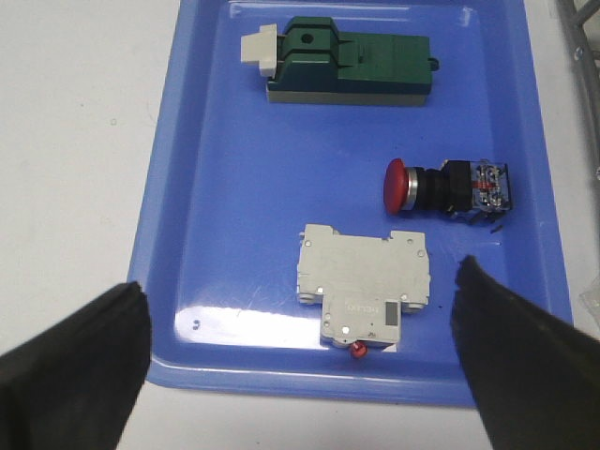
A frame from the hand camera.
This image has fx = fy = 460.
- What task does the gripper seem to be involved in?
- Picking or sorting electrical parts
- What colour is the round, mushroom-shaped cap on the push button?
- The cap is red.
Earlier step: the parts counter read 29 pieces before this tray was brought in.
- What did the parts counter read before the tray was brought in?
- 29 pieces
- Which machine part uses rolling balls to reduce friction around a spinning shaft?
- A ball bearing
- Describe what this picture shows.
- Seen from above, a blue tray on a pale surface holds a green device with a whitish end, a red push button and a whitish circuit-breaker-like module, with blurry dark gripper fingers at the lower edges.
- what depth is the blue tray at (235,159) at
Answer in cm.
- Approximately 33.8 centimeters.
